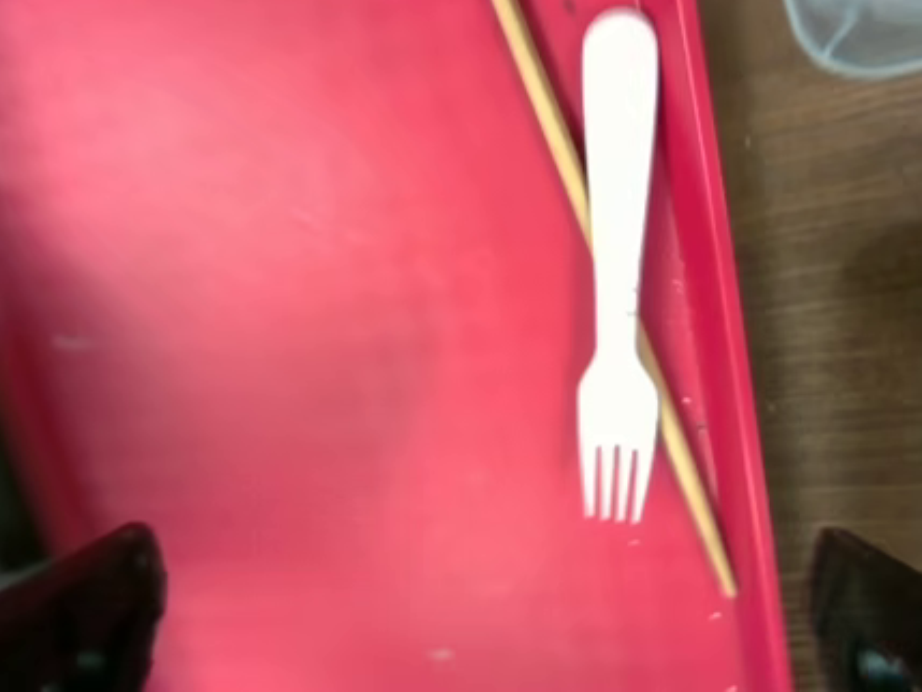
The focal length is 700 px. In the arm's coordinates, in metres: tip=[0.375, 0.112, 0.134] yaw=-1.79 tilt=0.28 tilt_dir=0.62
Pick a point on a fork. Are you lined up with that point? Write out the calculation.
Fork: at (615, 261)
Where the gripper would land: (577, 302)
Offset right in the image ≈ 0.013 m
Offset up in the image ≈ 0.017 m
Image right, in the arm's axes = (cos(yaw), sin(yaw)) = (cos(-1.79), sin(-1.79)) = (-0.217, -0.976)
Image up, in the arm's axes = (-sin(yaw), cos(yaw)) = (0.976, -0.217)
Move = offset right × image right + offset up × image up = 0.013 × (-0.217, -0.976) + 0.017 × (0.976, -0.217) = (0.014, -0.016) m
Goal = tip + move = (0.375, 0.112) + (0.014, -0.016) = (0.389, 0.096) m
Distance to move = √(0.014² + (-0.016)²) = 0.021 m
Lined up (within 0.02 m)? 0.021 ≥ 0.02, so no
